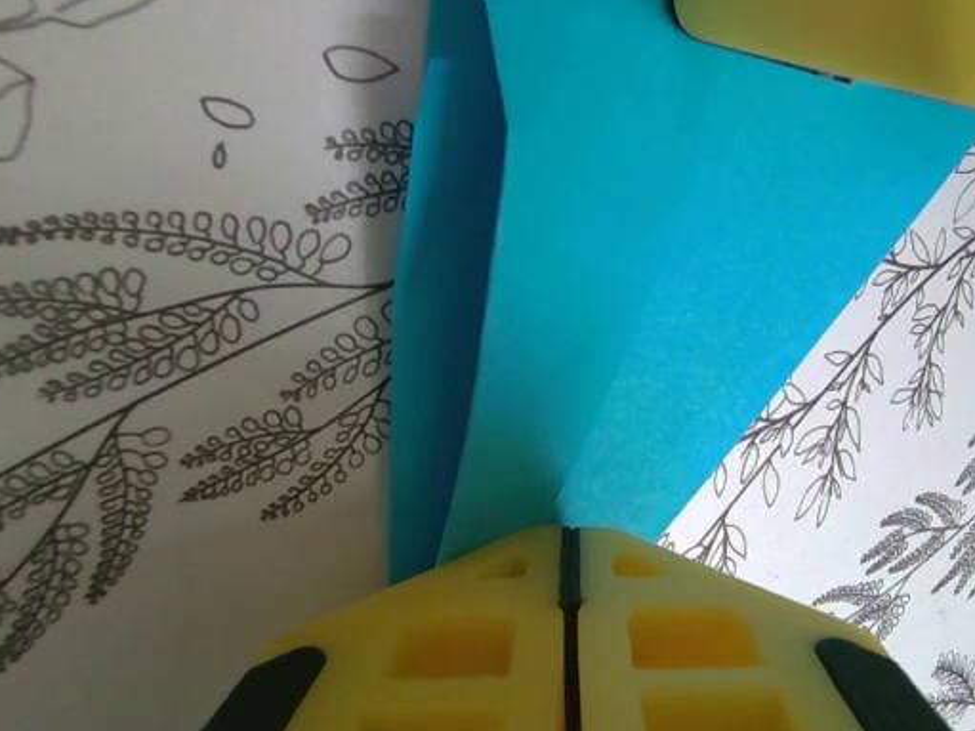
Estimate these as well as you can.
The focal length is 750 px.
What is the distance that the fingertips are from the teal paper at x=703, y=306?
37 millimeters.

